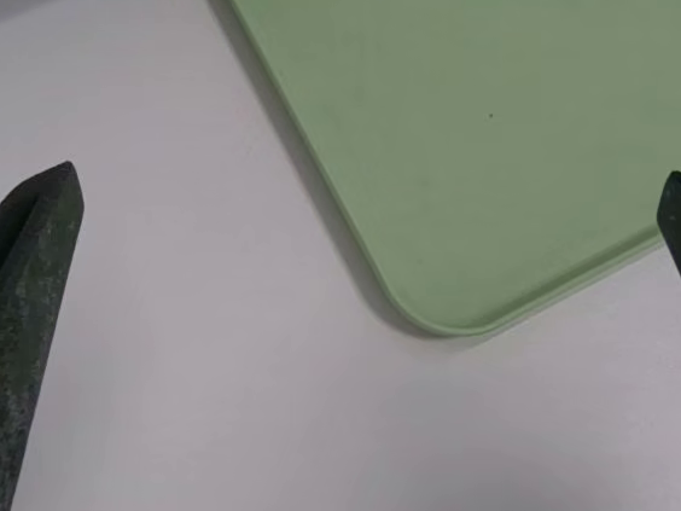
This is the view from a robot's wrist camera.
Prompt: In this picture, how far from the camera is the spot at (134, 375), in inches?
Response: 12.2

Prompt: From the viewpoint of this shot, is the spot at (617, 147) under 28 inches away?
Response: Yes

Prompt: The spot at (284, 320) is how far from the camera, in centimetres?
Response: 32.6

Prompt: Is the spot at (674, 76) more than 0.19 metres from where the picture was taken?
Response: Yes

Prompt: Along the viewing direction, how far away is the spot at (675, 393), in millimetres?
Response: 342

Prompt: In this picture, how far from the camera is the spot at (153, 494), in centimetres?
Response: 30.0

